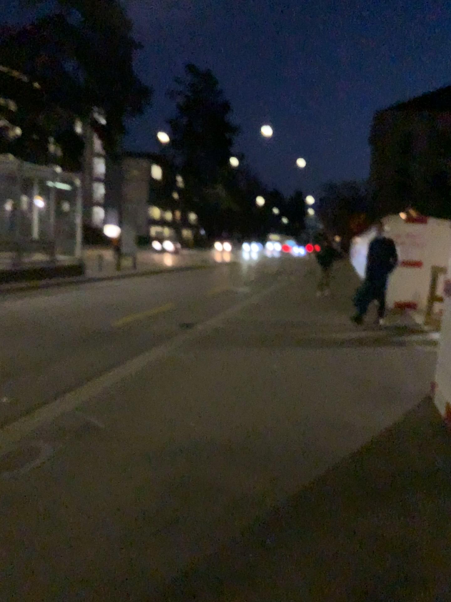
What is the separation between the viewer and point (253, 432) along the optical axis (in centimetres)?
361

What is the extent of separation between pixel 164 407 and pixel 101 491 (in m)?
1.44

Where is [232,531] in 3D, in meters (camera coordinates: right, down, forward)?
(0.04, 1.09, 2.33)

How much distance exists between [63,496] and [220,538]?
0.87 m

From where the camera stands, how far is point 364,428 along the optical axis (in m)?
3.81

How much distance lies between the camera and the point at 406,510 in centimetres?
261

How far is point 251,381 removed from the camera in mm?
4984

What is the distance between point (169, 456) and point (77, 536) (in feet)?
3.08

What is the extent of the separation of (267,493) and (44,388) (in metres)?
2.63

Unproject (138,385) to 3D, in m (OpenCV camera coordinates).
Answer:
(-0.79, 0.84, 4.65)

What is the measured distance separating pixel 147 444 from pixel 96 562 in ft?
4.03

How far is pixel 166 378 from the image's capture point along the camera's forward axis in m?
4.93

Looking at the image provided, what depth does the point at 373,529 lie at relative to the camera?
2.42 m

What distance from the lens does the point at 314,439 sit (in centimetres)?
353

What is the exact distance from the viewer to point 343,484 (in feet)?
9.45

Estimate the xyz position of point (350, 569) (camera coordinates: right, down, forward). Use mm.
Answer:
(525, 1150, 2117)

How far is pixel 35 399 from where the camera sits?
13.8ft
